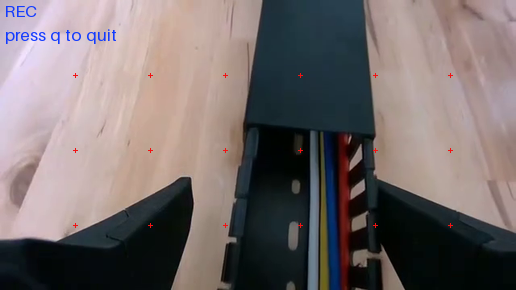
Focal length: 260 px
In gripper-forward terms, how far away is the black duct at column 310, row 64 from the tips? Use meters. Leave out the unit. 0.022
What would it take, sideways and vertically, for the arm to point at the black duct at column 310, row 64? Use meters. right: 0.012 and up: 0.051
